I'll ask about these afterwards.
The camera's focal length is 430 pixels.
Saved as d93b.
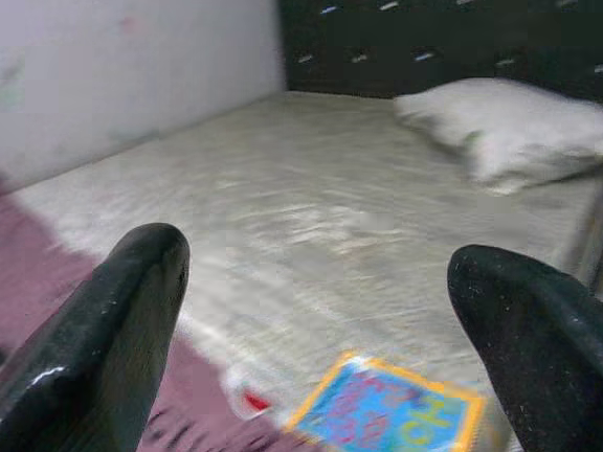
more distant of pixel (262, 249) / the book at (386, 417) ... pixel (262, 249)
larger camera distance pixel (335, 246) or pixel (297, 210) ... pixel (297, 210)
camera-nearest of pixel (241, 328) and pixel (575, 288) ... pixel (575, 288)
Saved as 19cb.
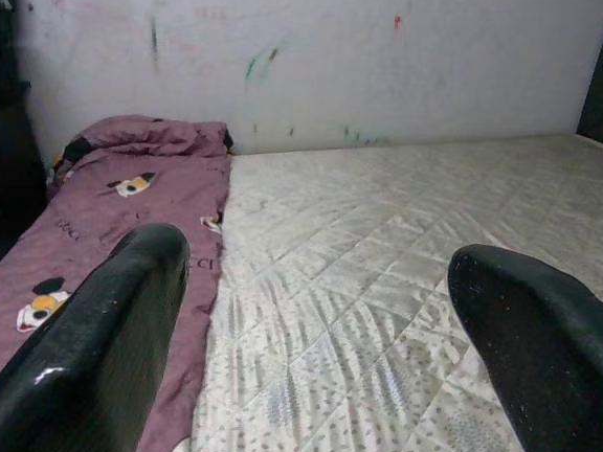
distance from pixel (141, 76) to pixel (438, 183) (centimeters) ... 89.6
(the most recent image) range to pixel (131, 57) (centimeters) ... 120.4
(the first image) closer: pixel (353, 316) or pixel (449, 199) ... pixel (353, 316)
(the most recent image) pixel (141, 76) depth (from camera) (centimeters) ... 123.1
